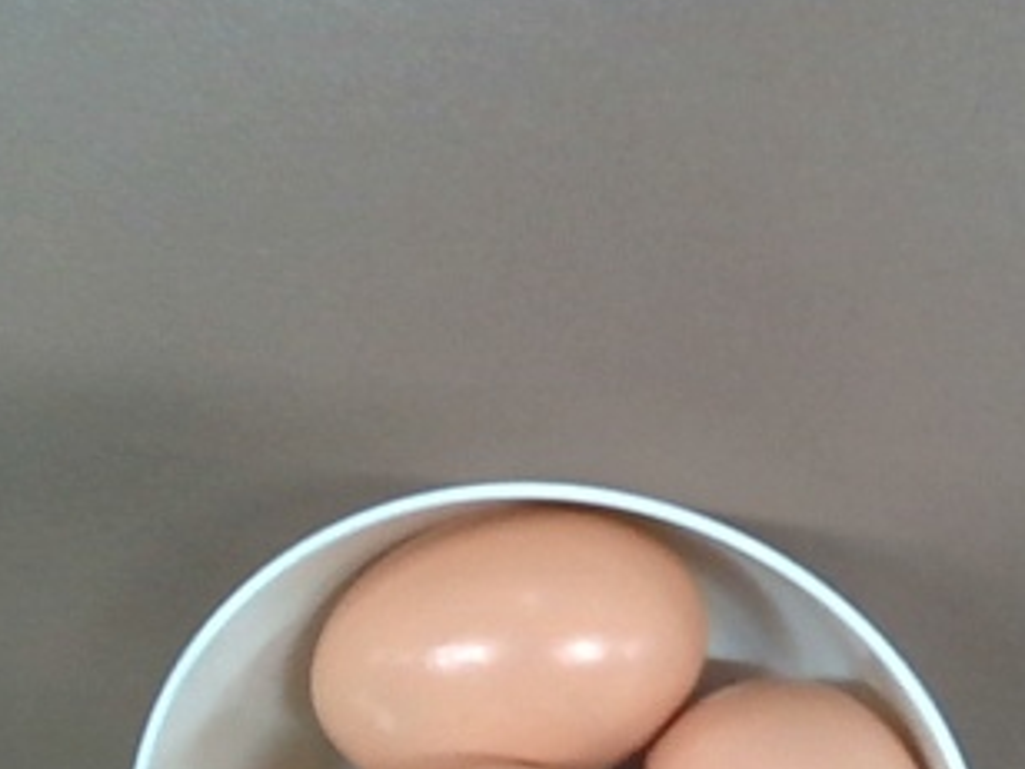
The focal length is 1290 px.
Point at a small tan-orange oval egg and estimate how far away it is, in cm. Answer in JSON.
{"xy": [534, 637], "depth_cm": 17.5}
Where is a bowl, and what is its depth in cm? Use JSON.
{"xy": [231, 754], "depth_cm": 19.2}
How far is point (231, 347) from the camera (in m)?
0.205
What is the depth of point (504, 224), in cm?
19.6
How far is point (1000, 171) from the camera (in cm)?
18.8
